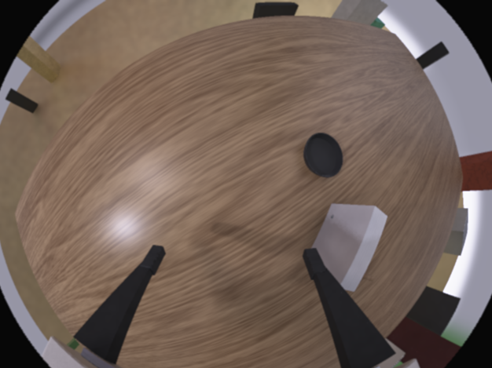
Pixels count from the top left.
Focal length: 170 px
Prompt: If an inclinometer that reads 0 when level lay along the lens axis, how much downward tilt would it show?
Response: 82 degrees

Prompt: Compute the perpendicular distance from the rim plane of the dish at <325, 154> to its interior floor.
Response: 0.010 metres

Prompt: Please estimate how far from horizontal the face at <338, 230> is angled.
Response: 90 degrees

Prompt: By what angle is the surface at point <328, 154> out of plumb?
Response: 90 degrees

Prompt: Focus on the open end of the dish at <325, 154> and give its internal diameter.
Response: 0.051 metres

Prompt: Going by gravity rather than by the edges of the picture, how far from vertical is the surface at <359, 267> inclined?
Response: 90 degrees

